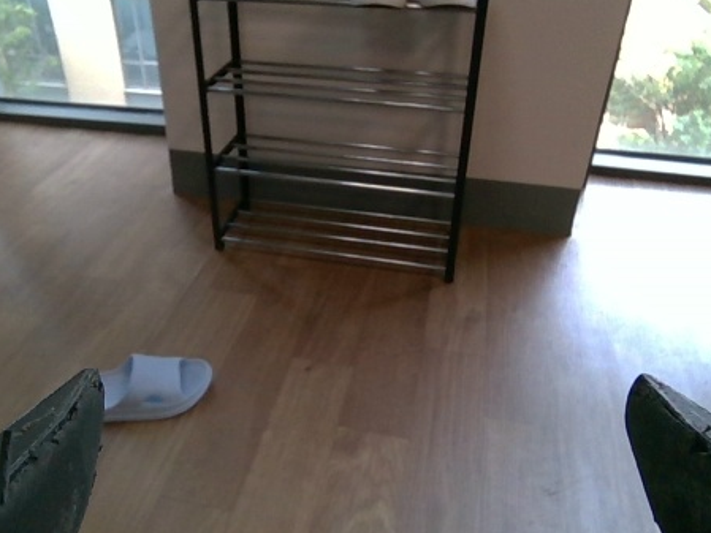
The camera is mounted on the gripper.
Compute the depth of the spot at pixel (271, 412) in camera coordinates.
Around 34.2 in
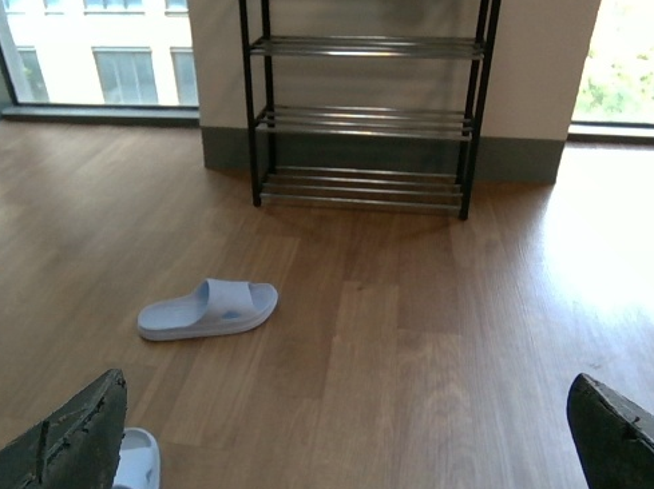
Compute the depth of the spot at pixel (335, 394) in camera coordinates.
Around 30.4 in
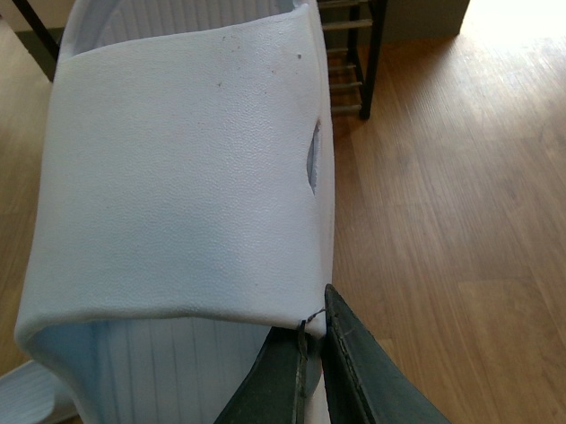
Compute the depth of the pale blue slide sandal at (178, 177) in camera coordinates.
Around 3.1 in
